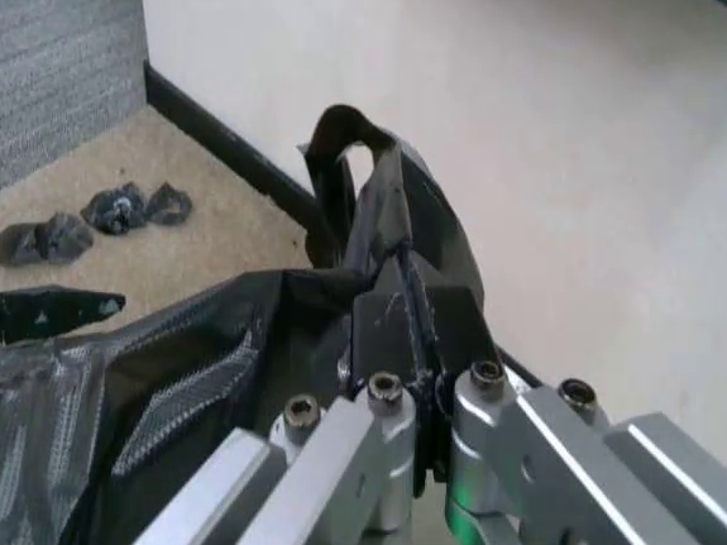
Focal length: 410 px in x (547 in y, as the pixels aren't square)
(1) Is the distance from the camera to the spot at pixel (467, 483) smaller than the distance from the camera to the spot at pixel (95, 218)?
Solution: yes
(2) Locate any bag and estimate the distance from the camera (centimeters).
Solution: (406, 301), 12 cm
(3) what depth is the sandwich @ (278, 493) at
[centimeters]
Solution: not in the image
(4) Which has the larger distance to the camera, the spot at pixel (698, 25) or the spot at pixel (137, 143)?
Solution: the spot at pixel (137, 143)
